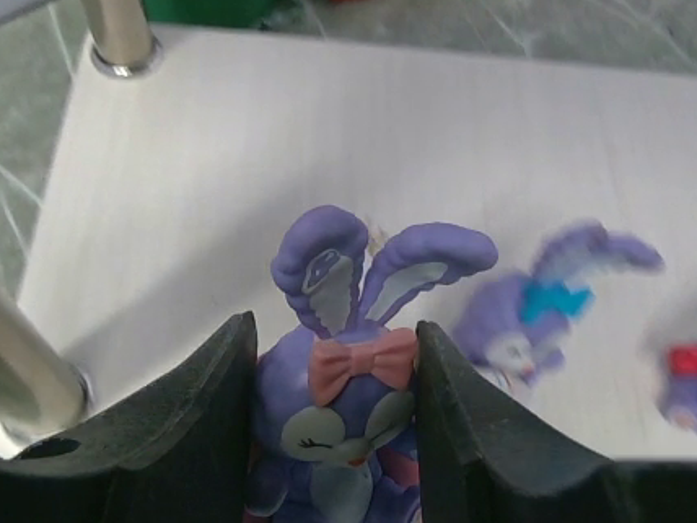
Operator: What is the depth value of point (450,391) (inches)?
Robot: 3.9 inches.
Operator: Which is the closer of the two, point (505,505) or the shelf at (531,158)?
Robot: Point (505,505) is in front.
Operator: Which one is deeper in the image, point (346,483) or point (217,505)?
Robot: The farther one is point (346,483).
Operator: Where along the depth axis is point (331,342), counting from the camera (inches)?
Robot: Maybe 4.8 inches.
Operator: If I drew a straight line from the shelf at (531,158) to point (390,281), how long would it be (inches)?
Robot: 7.6 inches
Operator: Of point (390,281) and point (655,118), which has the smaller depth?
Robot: Point (390,281) is in front.
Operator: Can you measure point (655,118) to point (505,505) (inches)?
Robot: Close to 12.1 inches.
